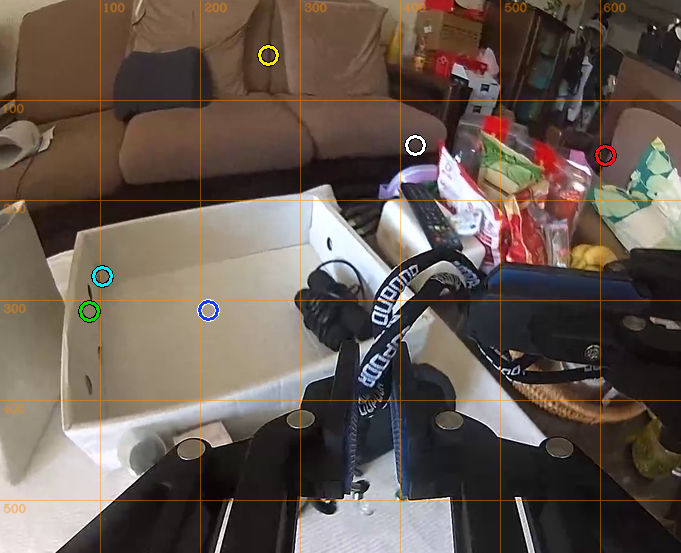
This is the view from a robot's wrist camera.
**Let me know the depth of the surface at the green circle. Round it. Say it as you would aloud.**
Thirty-eight centimetres

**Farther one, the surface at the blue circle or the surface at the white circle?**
The surface at the white circle

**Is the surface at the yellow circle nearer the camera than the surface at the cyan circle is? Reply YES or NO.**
NO

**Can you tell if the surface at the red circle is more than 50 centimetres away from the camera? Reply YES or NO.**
YES

